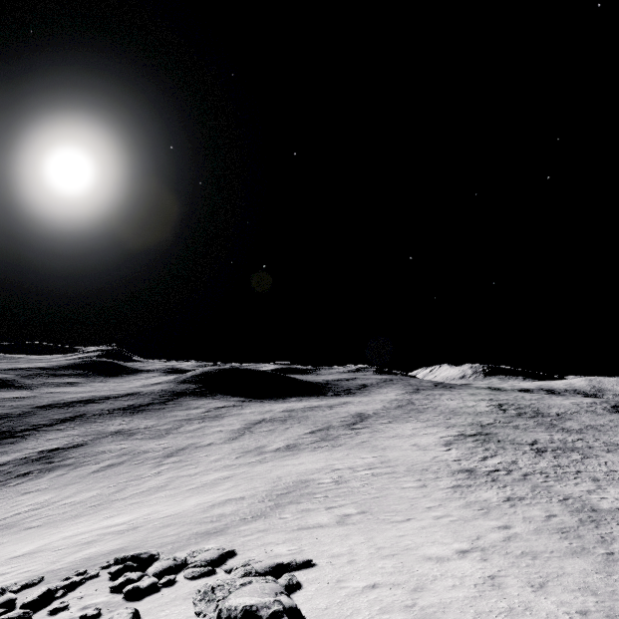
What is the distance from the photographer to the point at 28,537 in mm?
21322

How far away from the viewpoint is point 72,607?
962cm

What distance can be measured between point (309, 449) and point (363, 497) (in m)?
19.9

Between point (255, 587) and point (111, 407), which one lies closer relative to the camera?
point (255, 587)

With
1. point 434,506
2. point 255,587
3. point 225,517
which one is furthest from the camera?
point 225,517

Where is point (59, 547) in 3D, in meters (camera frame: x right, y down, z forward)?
(-13.65, 13.13, 17.40)

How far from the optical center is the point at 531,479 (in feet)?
69.6

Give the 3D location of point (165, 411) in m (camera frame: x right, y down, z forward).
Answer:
(-33.41, 24.23, 74.47)

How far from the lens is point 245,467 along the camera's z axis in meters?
32.0

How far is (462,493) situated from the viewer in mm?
18253

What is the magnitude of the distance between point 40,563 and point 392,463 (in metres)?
24.5

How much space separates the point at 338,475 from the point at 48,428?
217 ft

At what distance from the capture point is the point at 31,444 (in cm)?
5466

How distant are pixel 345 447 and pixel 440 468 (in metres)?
13.8

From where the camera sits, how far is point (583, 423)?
4914 centimetres

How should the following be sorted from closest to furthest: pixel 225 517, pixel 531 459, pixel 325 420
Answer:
pixel 225 517 → pixel 531 459 → pixel 325 420

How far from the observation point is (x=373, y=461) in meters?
29.9

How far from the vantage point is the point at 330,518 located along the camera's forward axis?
50.7ft

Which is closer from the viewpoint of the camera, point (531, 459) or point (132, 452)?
point (531, 459)

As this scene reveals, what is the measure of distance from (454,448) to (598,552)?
26.2 m

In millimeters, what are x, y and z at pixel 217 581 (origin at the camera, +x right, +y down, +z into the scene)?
(-2551, 7658, 8842)

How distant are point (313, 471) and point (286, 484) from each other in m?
3.97

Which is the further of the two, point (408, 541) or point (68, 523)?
point (68, 523)
